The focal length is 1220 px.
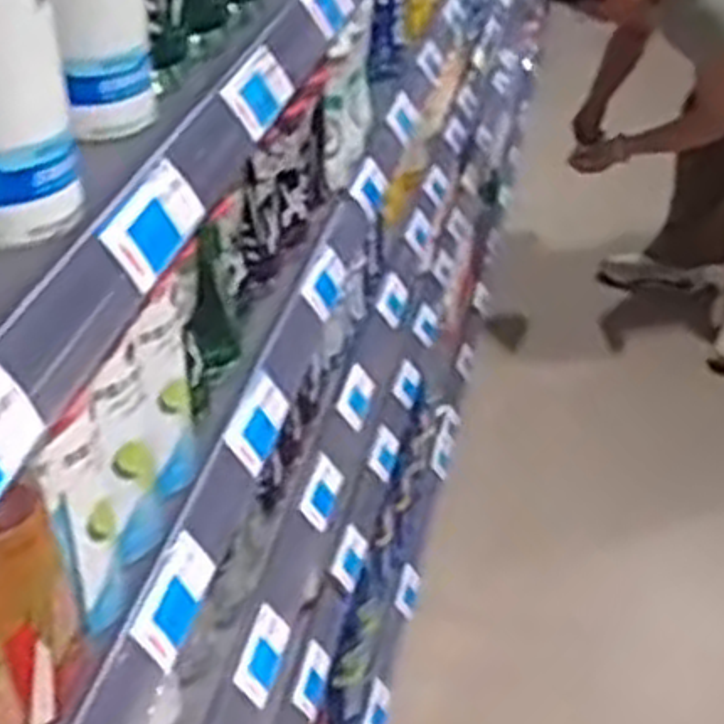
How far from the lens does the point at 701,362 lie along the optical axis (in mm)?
2795

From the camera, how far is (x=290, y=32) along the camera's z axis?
0.934 m

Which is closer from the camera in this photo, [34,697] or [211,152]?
[34,697]

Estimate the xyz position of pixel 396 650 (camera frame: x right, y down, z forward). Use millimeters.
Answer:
(54, 444, 1893)

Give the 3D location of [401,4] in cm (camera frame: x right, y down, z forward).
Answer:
(5.4, -48.3, 161.8)

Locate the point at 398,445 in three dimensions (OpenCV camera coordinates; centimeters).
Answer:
(5.7, 12.9, 190.3)

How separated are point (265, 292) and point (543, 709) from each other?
92.0 cm

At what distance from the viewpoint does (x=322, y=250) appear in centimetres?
119.9

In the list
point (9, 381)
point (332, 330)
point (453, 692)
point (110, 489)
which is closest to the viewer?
point (9, 381)

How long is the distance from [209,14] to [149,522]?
343mm

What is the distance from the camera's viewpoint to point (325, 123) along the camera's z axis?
120.8 cm

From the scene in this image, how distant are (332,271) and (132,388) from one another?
18.89 inches

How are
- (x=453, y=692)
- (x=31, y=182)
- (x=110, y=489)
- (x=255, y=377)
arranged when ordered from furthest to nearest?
(x=453, y=692)
(x=255, y=377)
(x=110, y=489)
(x=31, y=182)

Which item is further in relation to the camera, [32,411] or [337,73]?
[337,73]

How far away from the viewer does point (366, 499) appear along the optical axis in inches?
69.37

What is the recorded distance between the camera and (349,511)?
1672 millimetres

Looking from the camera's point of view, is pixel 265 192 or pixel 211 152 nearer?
pixel 211 152

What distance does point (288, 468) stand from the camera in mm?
1290

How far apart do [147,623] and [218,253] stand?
29.2 cm

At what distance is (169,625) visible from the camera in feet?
2.640

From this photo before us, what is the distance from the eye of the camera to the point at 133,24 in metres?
0.693

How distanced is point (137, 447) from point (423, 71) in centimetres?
108.5

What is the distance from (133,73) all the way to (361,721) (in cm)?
121.4
